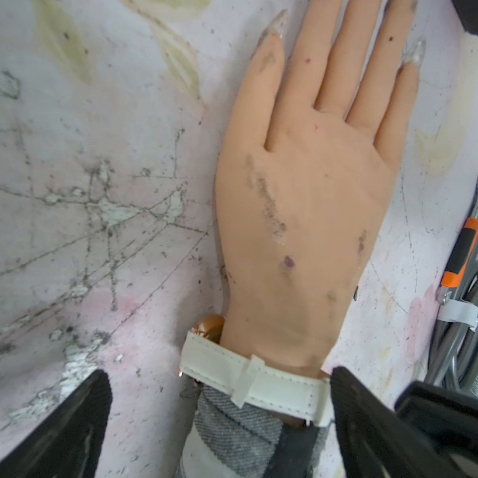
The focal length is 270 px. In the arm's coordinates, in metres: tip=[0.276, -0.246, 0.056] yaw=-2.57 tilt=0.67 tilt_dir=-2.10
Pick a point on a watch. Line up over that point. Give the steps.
Watch: at (273, 386)
Where the gripper would land: (186, 349)
Gap right in the picture ≈ 0.025 m
Gap up in the picture ≈ -0.011 m
Picture right, in the arm's axes = (cos(yaw), sin(yaw)) = (cos(-2.57), sin(-2.57)) = (-0.841, -0.541)
Picture up, in the arm's axes = (-sin(yaw), cos(yaw)) = (0.541, -0.841)
Move = gap right · picture right + gap up · picture up = 0.025 · (-0.841, -0.541) + (-0.011) · (0.541, -0.841) = (-0.027, -0.004) m
Target = tip + move = (0.276, -0.246) + (-0.027, -0.004) = (0.249, -0.250) m
Length of the move = √((-0.027)² + (-0.004)²) = 0.027 m
Lined up already (within 0.02 m)? 0.027 ≥ 0.02, so no
